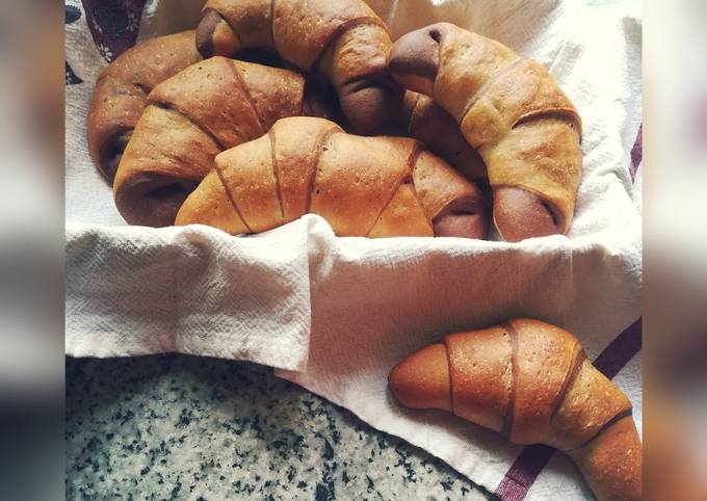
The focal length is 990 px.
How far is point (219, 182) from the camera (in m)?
0.416
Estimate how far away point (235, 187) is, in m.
0.413
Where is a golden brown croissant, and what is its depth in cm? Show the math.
Position in the image: (335, 186)
Edge pixels: (204, 180), (478, 192)
Apparent span = √((478 - 204)² + (192 - 180)²) = 274 px
True span ≈ 11.5 cm
Depth = focal length × true span / apparent span = 990 × 11.5 / 274 = 41.6 cm
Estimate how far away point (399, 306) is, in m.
0.409
